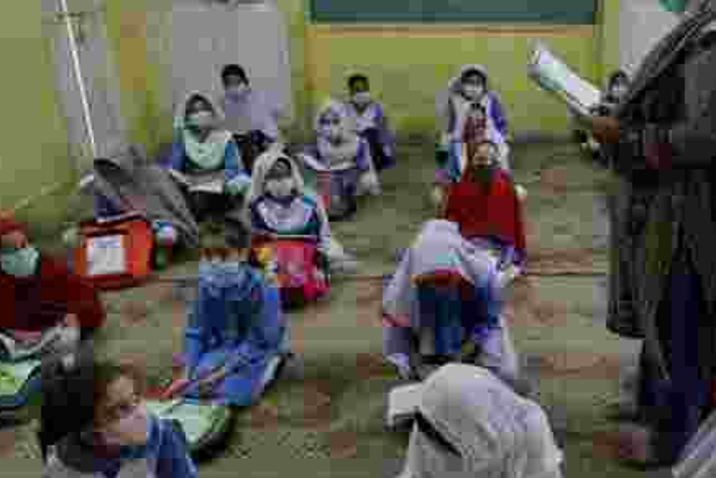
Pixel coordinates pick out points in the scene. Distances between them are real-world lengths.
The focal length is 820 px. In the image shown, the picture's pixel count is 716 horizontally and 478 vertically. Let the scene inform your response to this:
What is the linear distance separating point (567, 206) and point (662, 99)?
3.82m

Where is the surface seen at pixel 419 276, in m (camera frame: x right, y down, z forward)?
(0.27, 0.16, 3.40)

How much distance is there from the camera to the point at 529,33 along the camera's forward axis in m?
8.00

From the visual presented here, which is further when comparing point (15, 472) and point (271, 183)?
point (271, 183)

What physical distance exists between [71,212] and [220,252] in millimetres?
3105

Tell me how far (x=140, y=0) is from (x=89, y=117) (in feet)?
4.46

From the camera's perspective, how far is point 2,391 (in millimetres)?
3892

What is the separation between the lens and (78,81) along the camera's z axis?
7430mm

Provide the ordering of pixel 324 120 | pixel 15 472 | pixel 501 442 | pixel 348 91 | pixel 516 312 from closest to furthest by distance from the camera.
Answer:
pixel 501 442 → pixel 15 472 → pixel 516 312 → pixel 324 120 → pixel 348 91

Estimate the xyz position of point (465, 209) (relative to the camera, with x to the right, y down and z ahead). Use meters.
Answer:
(0.64, -0.17, 4.76)

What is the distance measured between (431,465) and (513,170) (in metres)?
5.29

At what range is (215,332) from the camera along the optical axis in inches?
159

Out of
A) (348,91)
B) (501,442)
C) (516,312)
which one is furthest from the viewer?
(348,91)

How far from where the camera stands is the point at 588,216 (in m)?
6.03

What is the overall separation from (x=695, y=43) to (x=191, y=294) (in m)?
3.53

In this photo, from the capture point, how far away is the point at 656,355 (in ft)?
9.13

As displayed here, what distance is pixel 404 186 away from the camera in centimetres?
708

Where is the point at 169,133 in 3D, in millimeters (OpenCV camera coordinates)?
(-1798, -1024, 8612)

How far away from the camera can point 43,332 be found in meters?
4.28

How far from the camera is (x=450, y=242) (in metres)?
3.45

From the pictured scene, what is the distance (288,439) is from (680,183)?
1937 millimetres

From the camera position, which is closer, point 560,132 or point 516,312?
point 516,312

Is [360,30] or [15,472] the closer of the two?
[15,472]
